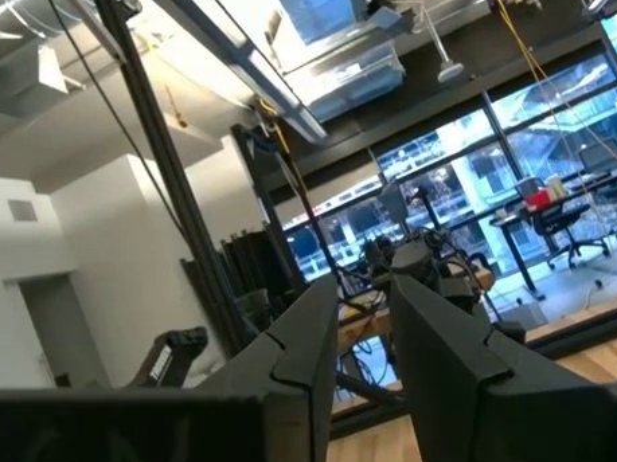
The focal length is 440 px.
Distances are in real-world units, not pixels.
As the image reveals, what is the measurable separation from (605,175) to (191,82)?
3.929 m

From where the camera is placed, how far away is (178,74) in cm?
339.3

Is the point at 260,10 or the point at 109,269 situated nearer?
the point at 260,10

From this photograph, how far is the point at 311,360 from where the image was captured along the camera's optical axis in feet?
0.211

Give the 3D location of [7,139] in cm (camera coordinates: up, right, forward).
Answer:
(67.6, -220.2, 328.4)

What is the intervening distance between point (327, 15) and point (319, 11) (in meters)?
0.106

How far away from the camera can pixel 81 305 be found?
405.3 cm

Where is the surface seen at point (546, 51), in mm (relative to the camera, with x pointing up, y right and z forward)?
(1814, 2409, 4246)

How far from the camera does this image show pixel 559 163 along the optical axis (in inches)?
166.59

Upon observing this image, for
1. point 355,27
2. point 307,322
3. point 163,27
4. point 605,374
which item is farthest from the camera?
point 355,27

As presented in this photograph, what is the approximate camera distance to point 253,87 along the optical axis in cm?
317.4

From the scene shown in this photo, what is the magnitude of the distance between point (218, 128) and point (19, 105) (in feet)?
5.944

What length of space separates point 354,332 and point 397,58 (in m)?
3.258

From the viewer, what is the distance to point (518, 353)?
0.215ft

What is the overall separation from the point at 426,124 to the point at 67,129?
3341mm

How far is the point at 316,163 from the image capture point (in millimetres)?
4790

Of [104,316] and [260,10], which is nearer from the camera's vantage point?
[260,10]

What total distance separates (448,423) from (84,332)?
451.0 centimetres

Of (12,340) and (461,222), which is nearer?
(12,340)

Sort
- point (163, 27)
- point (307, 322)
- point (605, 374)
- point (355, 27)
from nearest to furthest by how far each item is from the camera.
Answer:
1. point (307, 322)
2. point (605, 374)
3. point (163, 27)
4. point (355, 27)

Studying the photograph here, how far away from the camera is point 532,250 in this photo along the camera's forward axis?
4.283 meters

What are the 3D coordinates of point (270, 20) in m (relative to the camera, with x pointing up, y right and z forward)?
(1.588, -0.279, 3.287)

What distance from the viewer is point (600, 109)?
163.23 inches
